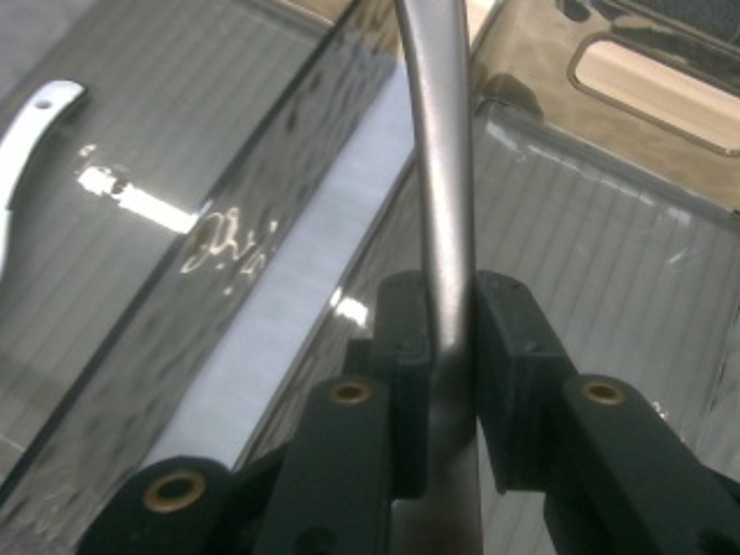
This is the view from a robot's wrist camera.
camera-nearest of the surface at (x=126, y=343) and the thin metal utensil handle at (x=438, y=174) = The thin metal utensil handle at (x=438, y=174).
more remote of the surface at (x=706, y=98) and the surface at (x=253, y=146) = The surface at (x=706, y=98).
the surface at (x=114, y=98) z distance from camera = 0.244 m.
